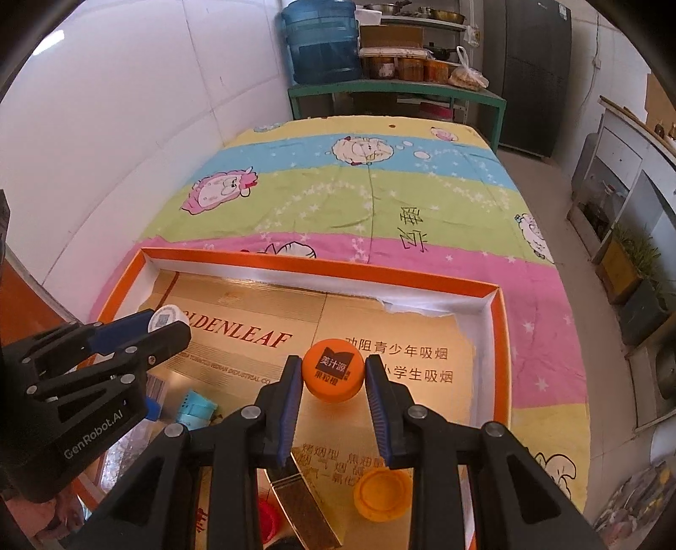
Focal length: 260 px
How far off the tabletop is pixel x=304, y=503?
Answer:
approximately 2.1 cm
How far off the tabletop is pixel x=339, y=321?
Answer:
approximately 0.0 cm
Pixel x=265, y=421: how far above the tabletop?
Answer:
approximately 6.7 cm
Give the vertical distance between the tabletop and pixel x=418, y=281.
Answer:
approximately 2.8 cm
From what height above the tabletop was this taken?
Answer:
approximately 15.1 cm
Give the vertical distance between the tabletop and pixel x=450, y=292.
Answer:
approximately 2.3 cm
